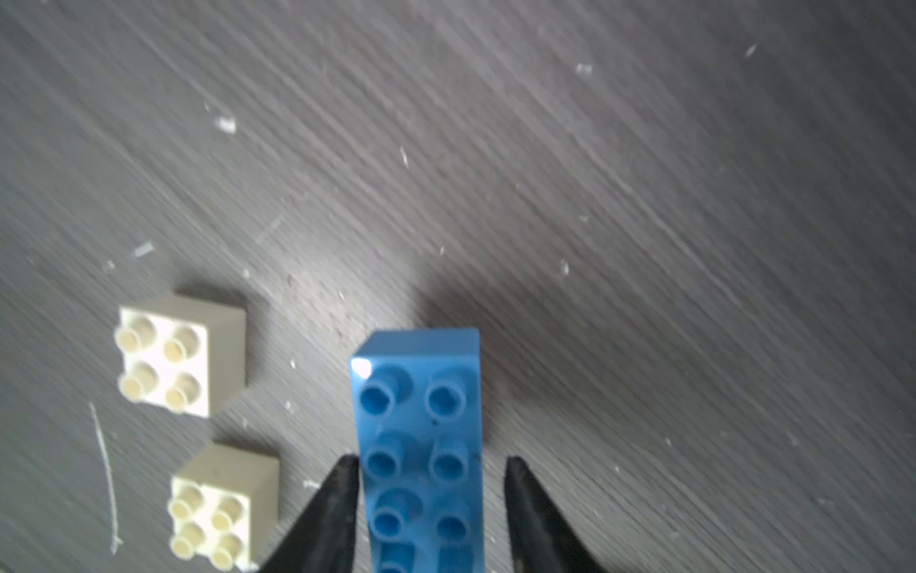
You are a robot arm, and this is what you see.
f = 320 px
the blue brick at 418,397 less than 7.5 centimetres from the end effector fingertips
(yes/no)

Yes

